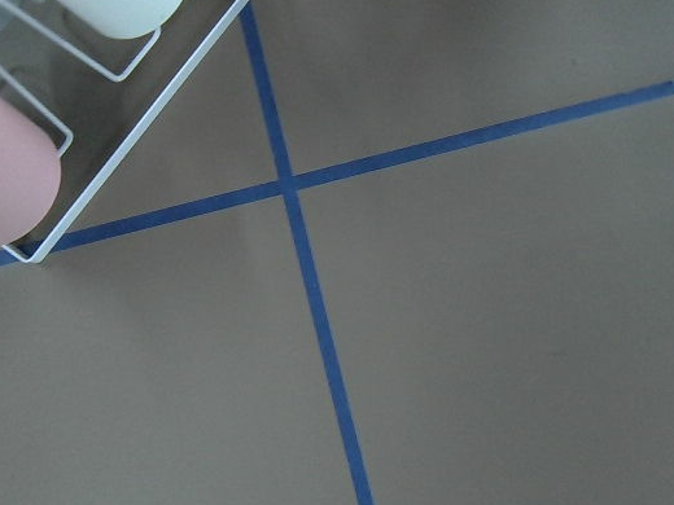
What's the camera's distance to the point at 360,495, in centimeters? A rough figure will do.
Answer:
39cm
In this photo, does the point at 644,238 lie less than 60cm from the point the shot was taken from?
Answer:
Yes
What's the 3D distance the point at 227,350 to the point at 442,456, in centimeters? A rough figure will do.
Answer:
16cm
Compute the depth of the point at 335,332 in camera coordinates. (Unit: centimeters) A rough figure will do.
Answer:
40cm
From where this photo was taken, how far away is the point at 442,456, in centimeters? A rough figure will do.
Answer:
40cm
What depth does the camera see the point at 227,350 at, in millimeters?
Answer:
394mm
